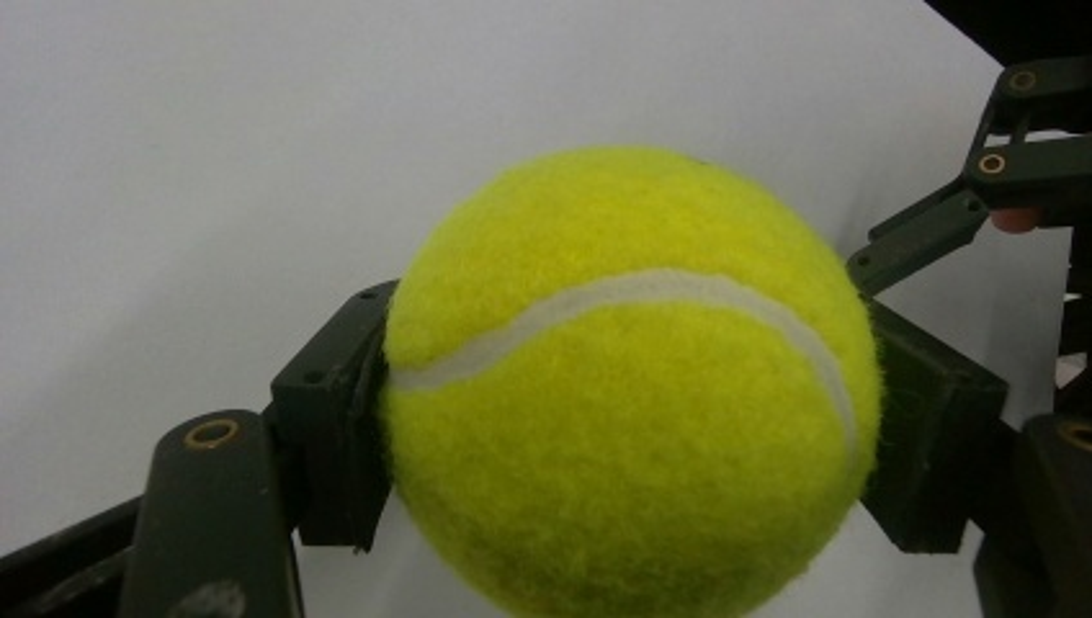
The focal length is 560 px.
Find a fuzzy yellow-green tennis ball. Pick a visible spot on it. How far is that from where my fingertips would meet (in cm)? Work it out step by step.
Where the fingertips would meet: pixel (596, 319), depth ≈ 11.2 cm
Fuzzy yellow-green tennis ball: pixel (632, 397), depth ≈ 5.9 cm
Forward = object depth - fingertip depth = 5.9 - 11.2 = -5.3 cm
Right of the fingertips ≈ -0.1 cm
Down from the fingertips ≈ 0.7 cm
Distance = √(forward² + right² + down²) = √((-5.3)² + (-0.1)² + 0.7²) = 5.3 cm
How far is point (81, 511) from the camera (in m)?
0.113
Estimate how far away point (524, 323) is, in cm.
6.1
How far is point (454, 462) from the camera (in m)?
0.065
